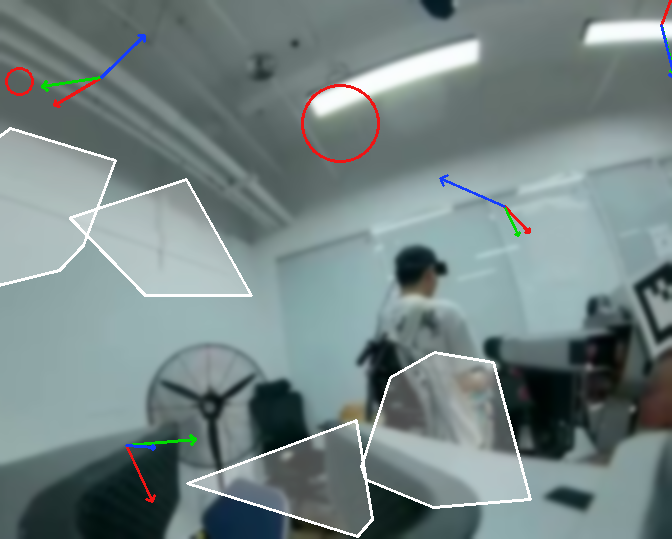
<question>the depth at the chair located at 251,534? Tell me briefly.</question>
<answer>Its depth is about 72 centimeters.</answer>
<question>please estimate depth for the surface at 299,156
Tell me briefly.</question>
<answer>That's 324 centimeters.</answer>
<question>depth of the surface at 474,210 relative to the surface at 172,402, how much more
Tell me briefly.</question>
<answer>It's 130 centimeters deeper.</answer>
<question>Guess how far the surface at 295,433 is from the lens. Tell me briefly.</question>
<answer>Estimated at 218 centimeters.</answer>
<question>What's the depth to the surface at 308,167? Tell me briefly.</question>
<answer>317 centimeters from the camera.</answer>
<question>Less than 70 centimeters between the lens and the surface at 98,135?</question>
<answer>nope</answer>
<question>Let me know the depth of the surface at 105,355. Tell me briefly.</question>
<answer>About 107 centimeters from the camera.</answer>
